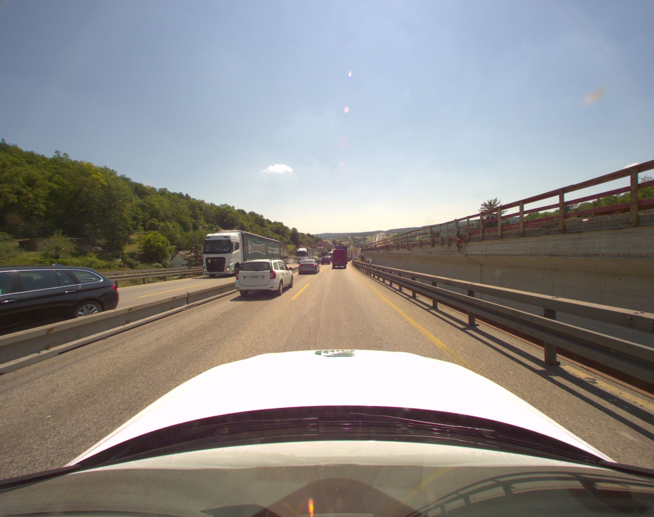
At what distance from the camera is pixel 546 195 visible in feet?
30.6

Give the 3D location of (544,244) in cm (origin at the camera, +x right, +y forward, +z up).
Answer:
(823, 947, 47)

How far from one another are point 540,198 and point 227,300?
12.7m

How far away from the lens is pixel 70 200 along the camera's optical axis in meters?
62.9

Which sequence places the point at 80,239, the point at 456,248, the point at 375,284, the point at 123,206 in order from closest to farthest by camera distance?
the point at 375,284
the point at 456,248
the point at 80,239
the point at 123,206

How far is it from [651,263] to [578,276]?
282cm

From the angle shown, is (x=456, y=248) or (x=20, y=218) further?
(x=20, y=218)

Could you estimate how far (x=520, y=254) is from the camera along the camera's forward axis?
34.9 feet

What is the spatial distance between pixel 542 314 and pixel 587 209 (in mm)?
7221

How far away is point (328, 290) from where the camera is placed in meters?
11.4

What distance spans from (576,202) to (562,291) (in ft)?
12.3

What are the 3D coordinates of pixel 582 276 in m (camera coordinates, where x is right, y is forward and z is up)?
(9.29, 9.06, -0.69)

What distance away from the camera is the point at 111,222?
2382 inches

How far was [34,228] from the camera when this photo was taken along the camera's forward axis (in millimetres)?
57129

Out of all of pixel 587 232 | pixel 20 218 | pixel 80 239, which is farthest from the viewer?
pixel 80 239

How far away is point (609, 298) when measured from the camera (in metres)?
8.23

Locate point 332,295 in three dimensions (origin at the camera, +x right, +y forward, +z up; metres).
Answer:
(0.05, 9.99, -1.56)

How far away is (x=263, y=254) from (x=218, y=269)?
8514 mm

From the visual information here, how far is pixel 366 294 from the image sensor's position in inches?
403

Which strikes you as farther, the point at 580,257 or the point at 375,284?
the point at 375,284

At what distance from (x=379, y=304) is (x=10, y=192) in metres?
79.9

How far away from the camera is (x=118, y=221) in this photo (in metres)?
62.8

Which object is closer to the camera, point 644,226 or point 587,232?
point 644,226
